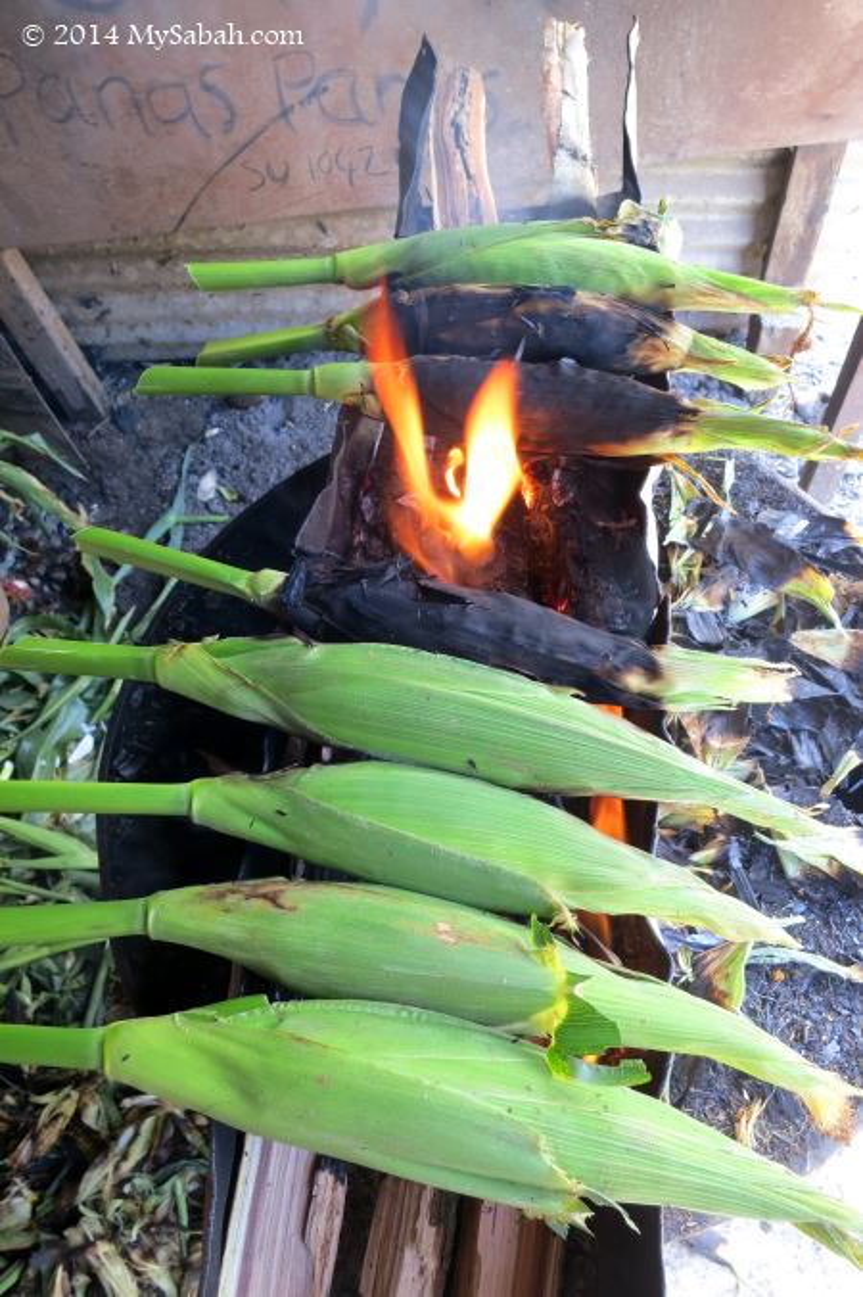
1. Depth-wise, the fire at (x=465, y=467) or the charred corn husk at (x=489, y=637): which comes first?
charred corn husk
2. So how long's the charred corn husk at (x=489, y=637)? [centimetres]
35.9
3. Estimate, in the real 3D scene, the distance from the charred corn husk at (x=489, y=637) to the fire at (x=465, y=467). [centimetres]
14.1
